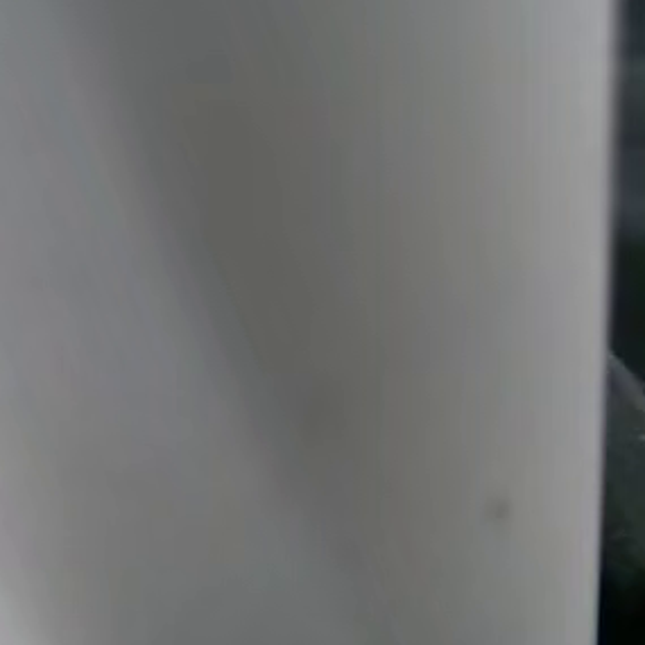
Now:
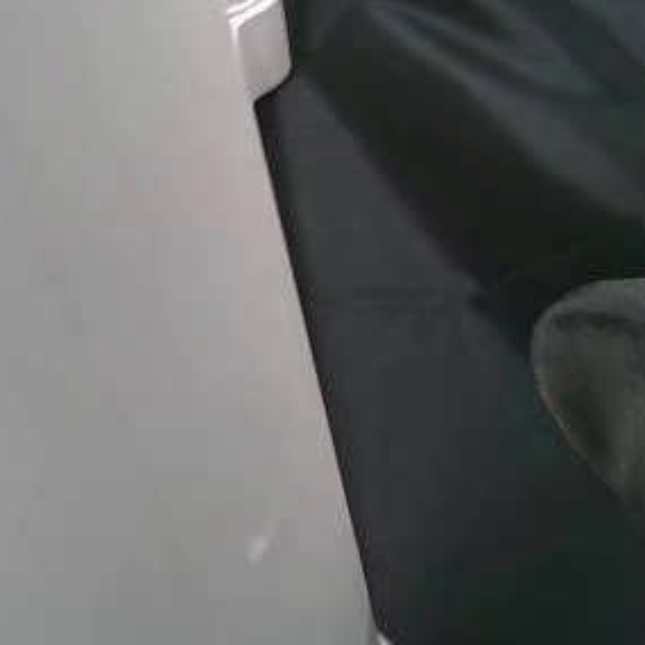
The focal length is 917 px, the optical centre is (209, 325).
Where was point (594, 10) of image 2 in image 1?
hidden
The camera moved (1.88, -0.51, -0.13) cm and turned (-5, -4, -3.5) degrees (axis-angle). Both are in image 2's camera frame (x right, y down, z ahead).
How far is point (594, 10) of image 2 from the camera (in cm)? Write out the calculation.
Match in image 1: hidden, so can't triangulate
Depth ≈ 45.4 cm
